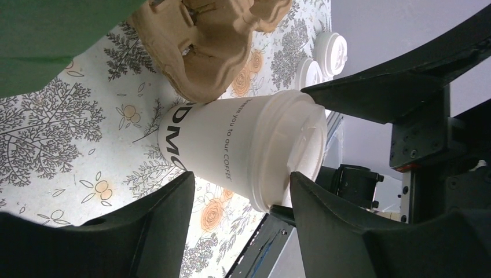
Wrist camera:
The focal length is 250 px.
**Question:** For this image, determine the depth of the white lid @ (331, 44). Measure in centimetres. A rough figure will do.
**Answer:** Looks like 49 centimetres.

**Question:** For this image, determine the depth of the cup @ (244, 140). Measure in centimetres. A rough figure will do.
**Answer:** Looks like 16 centimetres.

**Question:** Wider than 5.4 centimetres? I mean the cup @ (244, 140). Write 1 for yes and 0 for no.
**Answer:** 1

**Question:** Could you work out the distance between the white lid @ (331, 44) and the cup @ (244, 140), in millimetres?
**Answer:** About 418 millimetres, straight-line.

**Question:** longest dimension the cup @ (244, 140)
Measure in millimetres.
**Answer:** Approximately 129 millimetres.

